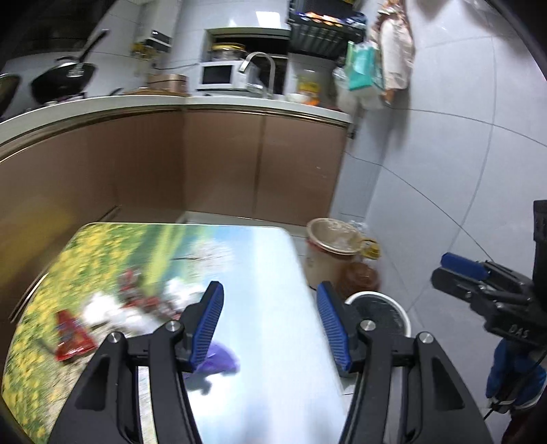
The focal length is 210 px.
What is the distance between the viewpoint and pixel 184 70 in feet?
4.011

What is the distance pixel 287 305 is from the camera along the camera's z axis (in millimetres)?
333

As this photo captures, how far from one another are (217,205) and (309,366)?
1.145 metres

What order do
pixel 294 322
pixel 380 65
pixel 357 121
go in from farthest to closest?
pixel 357 121 > pixel 380 65 > pixel 294 322

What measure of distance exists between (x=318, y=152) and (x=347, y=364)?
1124 millimetres

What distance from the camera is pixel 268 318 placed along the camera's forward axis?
0.307 m

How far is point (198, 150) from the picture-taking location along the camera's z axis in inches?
42.76

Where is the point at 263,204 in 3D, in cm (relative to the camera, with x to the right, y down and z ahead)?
(-4.7, -14.9, 124.4)

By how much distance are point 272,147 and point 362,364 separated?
1115 millimetres

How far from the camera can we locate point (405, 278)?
0.622 m

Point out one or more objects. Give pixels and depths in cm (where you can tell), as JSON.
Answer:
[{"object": "amber oil bottle", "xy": [362, 277], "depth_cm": 76.5}, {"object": "picture-printed table", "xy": [274, 260], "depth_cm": 42.6}, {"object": "beige lined bucket", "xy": [333, 249], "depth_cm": 80.4}, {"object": "red wrapper", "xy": [72, 336]}, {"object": "purple wrapper", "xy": [219, 359], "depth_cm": 22.0}, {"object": "white bin", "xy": [379, 309], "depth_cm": 62.9}]

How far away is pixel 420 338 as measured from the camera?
0.200 ft

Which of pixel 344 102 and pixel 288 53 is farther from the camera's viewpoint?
pixel 288 53

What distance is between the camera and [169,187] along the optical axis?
1.014 metres

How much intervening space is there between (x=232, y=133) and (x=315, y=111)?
1.483 feet

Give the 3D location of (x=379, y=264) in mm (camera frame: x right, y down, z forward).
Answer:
(475, 152, 825)

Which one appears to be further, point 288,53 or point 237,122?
point 288,53

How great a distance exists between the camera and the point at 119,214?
0.629 m
